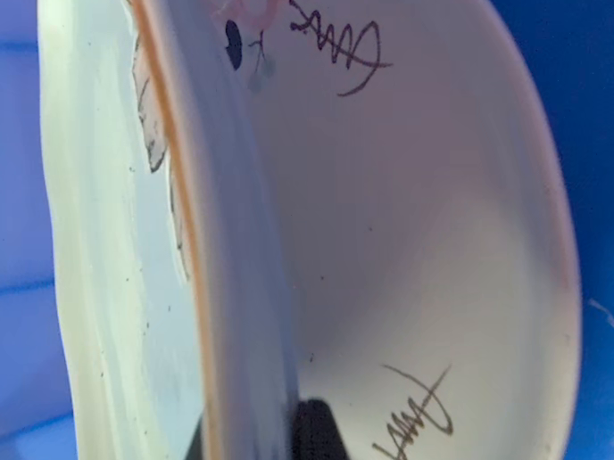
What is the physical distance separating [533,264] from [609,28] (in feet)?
0.162

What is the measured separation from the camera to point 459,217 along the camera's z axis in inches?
5.90

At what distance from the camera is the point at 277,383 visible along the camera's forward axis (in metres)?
0.084

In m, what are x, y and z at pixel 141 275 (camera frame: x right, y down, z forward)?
(-0.049, 0.011, 0.179)

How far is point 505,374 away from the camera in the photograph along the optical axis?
0.468 feet

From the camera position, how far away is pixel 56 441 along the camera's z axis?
0.273m

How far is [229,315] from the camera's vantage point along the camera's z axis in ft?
0.253

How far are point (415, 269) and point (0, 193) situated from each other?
0.171 m

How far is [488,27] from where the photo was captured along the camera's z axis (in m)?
0.123

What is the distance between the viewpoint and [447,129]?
147 mm

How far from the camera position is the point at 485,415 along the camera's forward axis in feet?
0.491

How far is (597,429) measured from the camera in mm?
146

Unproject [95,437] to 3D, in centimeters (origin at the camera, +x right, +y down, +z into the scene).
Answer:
(-7.2, 6.3, 21.6)

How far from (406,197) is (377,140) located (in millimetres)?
17

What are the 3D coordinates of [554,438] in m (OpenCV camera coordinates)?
(0.047, 0.036, 0.129)
